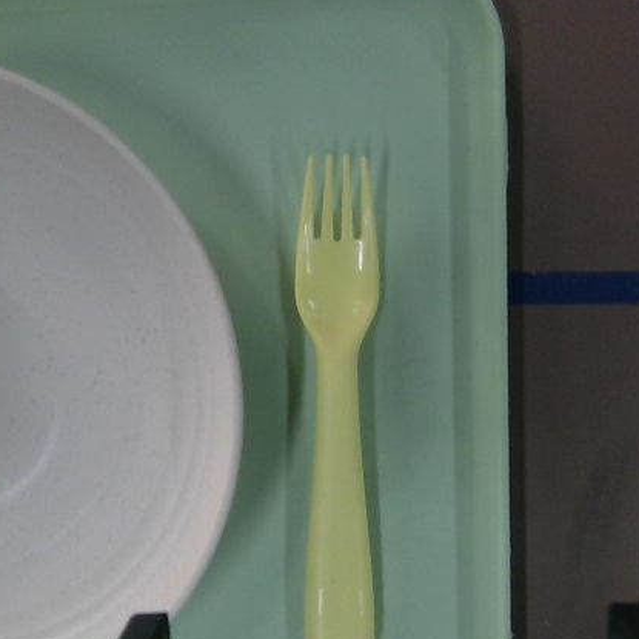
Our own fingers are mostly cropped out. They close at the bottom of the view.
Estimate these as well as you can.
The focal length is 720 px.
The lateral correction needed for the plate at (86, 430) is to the left.
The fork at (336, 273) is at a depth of 0.211 m.
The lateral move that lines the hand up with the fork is 0.011 m left.
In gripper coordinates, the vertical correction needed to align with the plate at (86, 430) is 0.032 m up.
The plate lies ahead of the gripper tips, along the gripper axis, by 0.064 m.
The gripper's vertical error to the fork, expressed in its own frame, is 0.080 m up.
